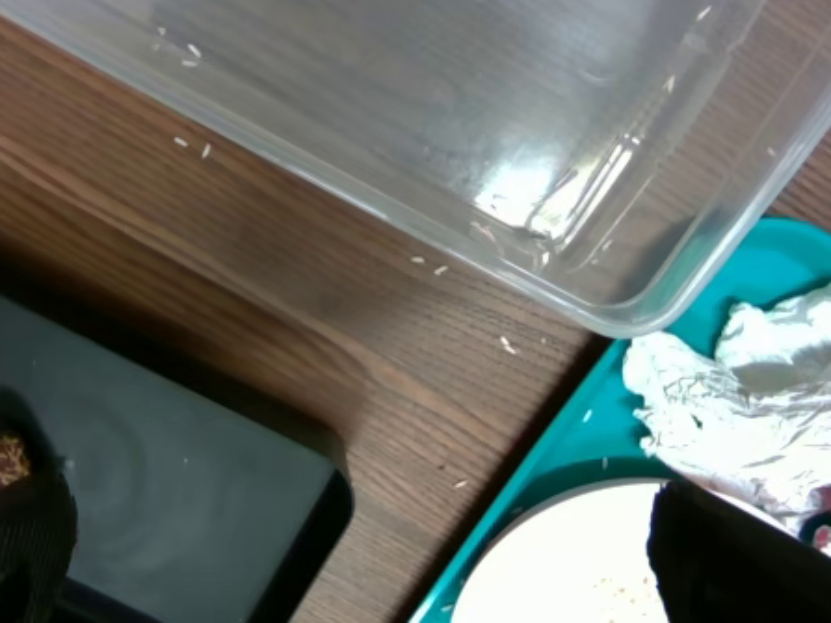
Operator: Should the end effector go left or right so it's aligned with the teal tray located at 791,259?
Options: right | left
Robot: right
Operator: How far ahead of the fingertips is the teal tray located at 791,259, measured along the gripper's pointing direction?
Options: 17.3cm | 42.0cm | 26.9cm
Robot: 17.3cm
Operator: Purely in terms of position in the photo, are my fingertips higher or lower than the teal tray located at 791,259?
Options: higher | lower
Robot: lower
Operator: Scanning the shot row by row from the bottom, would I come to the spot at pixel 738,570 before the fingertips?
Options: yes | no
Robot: yes
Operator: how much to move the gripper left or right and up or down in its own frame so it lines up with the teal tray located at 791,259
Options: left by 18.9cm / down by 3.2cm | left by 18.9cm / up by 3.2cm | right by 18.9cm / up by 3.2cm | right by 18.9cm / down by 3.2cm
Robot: right by 18.9cm / down by 3.2cm
